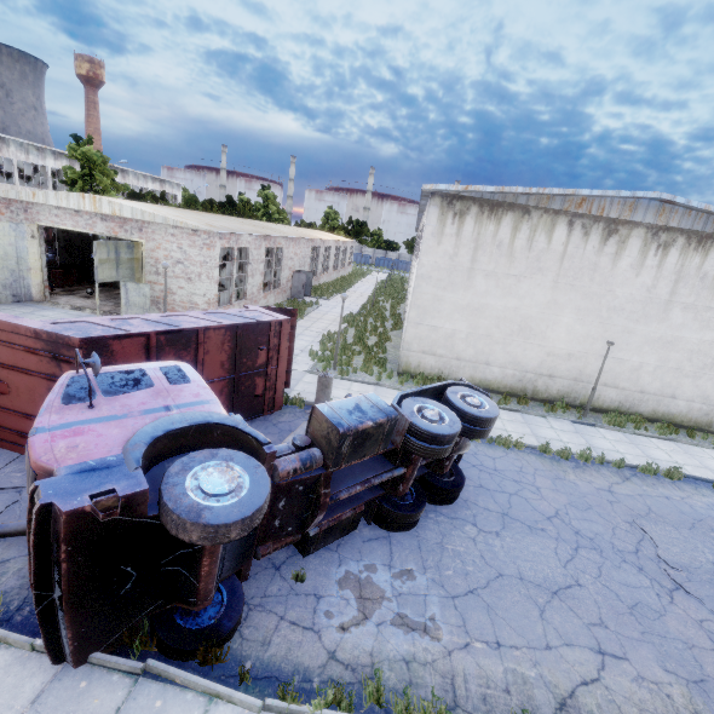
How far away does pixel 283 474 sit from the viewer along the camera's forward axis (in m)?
5.78

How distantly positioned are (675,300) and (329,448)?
653 inches

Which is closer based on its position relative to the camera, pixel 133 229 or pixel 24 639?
pixel 24 639

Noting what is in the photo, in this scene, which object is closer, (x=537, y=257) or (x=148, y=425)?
(x=148, y=425)

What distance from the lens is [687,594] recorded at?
766 centimetres

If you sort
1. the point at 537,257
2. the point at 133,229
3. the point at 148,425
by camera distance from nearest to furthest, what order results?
the point at 148,425
the point at 537,257
the point at 133,229

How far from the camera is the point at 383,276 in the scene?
218ft

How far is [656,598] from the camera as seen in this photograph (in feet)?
24.5

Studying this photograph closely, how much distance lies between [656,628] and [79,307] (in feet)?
82.8

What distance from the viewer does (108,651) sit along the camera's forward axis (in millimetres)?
5258

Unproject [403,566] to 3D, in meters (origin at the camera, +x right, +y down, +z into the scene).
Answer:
(0.90, 4.02, 7.34)

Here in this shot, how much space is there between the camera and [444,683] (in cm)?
545

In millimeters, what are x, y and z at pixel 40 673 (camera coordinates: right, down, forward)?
(-3994, 4003, 4934)

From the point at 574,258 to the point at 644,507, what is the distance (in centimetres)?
963

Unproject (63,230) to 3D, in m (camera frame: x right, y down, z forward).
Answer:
(-18.39, -7.92, 24.76)

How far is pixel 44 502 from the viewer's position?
12.7 ft

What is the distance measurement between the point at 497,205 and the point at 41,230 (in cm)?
2197

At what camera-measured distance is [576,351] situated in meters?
16.5

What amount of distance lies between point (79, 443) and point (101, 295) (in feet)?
75.4

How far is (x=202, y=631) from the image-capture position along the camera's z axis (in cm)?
542

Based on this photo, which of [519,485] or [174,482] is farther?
[519,485]

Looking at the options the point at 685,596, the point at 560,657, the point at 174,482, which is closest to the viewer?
the point at 174,482

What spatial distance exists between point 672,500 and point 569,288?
8511mm
